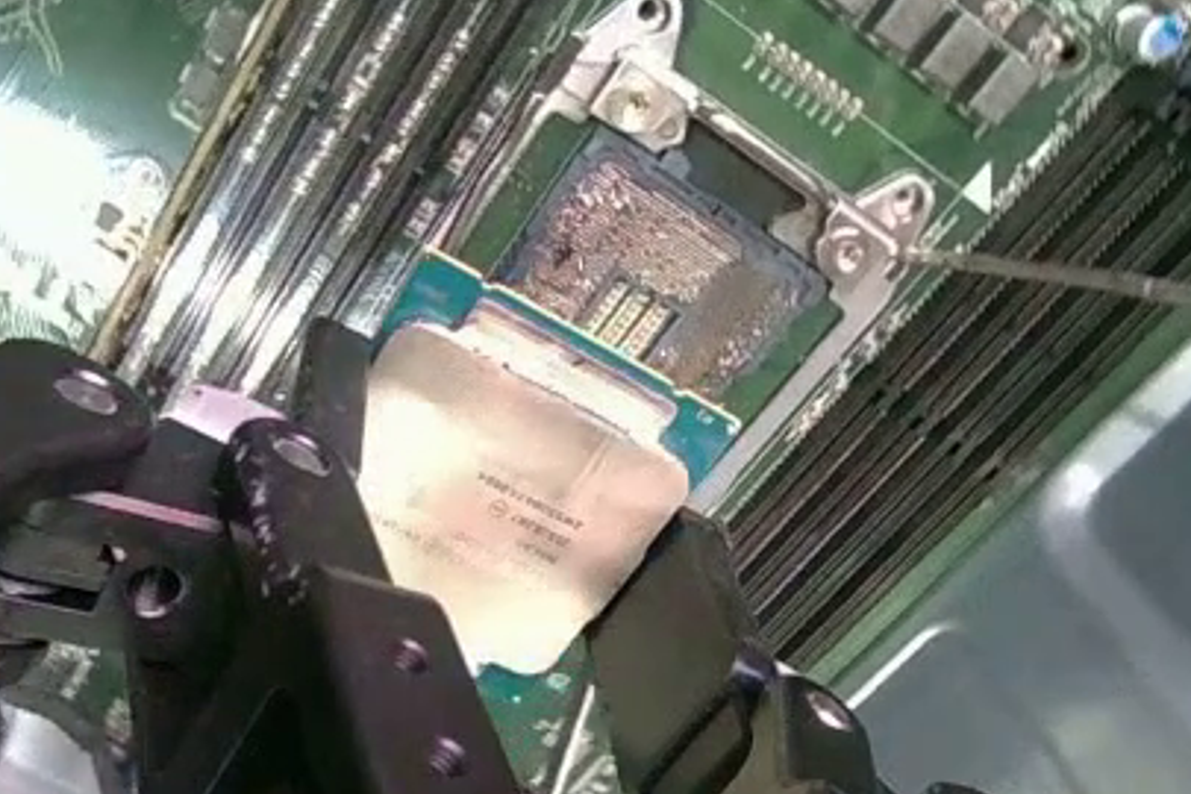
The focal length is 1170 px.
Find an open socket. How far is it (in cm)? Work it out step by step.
Pixel: (666, 251)
Endpoints: (547, 200), (774, 347)
Apparent size = √((774 - 547)² + (347 - 200)²) = 270 px
Actual size ≈ 5.1 cm
Depth = focal length · actual size / apparent size = 1170 · 5.1 / 270 = 22.1 cm
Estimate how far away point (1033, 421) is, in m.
0.223
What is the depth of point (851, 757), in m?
0.116
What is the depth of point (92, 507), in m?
0.100
